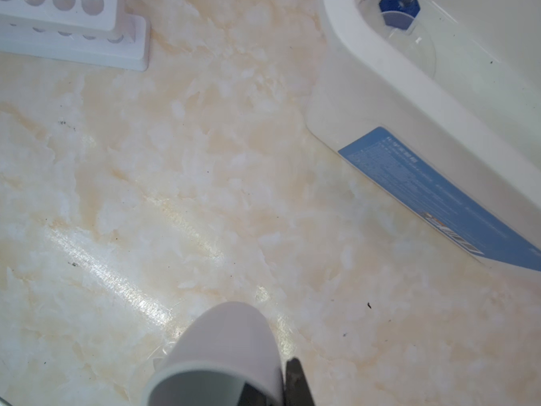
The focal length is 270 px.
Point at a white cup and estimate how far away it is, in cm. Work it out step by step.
Location: (223, 355)
Opposite edges: (144, 390), (282, 373)
Span in the image = sqrt((282 - 144)**2 + (390 - 373)**2) = 139 px
Actual span ~ 4.0 cm
Depth = focal length * actual span / span in the image = 270 * 4.0 / 139 = 7.8 cm
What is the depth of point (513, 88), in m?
0.30
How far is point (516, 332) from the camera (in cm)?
31.9
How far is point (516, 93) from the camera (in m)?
0.30
